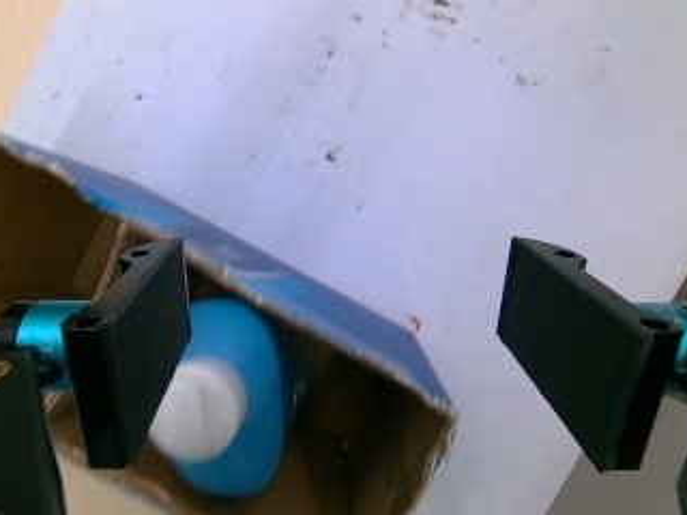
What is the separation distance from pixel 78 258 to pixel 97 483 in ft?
0.58

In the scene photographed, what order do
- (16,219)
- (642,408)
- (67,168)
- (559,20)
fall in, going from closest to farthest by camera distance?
(642,408)
(67,168)
(16,219)
(559,20)

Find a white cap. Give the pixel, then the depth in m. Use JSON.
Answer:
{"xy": [194, 410], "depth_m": 0.148}

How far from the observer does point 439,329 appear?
34.3 cm

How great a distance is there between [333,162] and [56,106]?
22.3 centimetres

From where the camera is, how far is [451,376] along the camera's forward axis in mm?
343

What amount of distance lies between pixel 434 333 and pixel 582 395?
262 mm

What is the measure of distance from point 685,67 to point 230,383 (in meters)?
0.37

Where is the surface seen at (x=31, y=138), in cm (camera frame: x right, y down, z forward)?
(-24.7, -9.4, 34.7)

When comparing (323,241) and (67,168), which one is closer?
(67,168)

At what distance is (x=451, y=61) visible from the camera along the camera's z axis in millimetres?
340

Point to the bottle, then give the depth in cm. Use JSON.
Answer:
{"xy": [226, 395], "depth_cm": 15.2}

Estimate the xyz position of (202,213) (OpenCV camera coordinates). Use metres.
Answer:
(-0.106, -0.033, 0.344)

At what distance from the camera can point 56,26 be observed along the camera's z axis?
13.63 inches

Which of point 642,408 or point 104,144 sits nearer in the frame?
point 642,408

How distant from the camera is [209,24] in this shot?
344 mm

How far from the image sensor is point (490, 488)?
0.34 m

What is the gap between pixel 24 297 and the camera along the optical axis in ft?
0.96

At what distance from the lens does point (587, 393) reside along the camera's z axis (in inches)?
3.26
